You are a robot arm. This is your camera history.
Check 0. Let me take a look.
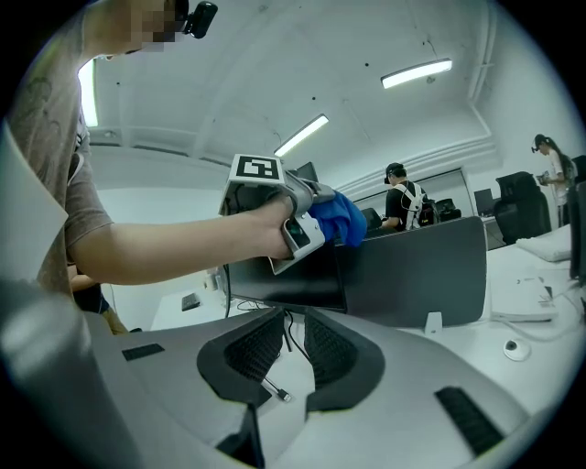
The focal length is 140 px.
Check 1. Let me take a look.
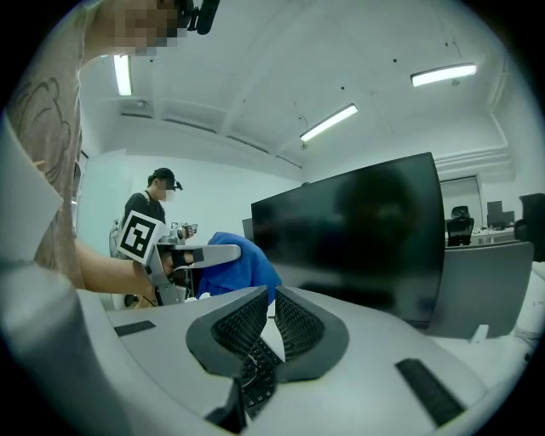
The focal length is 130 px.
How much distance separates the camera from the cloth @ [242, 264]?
Roughly 0.2 m.
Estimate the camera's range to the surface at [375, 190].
Roughly 0.2 m.
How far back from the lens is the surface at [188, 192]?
Roughly 2.0 m.
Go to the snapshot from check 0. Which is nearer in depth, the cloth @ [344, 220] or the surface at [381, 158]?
The cloth @ [344, 220].
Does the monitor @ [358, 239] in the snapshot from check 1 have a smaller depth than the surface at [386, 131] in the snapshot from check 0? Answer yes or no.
Yes.
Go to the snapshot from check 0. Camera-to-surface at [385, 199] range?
Roughly 2.8 m.
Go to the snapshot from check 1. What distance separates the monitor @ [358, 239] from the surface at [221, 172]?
Roughly 2.7 m.
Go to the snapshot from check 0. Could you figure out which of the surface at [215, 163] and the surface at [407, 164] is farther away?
The surface at [215, 163].
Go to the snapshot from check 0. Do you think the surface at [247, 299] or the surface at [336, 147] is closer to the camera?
The surface at [247, 299].
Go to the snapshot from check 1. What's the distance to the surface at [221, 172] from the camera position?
Roughly 2.4 m.
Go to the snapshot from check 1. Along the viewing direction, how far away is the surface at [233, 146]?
Roughly 2.7 m.
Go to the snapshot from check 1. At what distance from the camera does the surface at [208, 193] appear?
Roughly 2.2 m.
